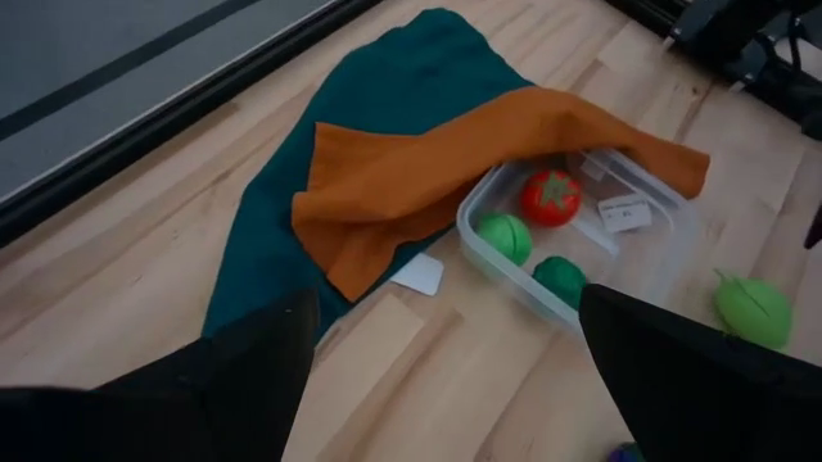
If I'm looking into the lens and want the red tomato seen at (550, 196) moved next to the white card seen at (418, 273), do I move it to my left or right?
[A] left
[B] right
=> [B]
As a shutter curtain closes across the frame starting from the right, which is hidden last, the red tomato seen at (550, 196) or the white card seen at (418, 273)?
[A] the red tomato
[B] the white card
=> [B]
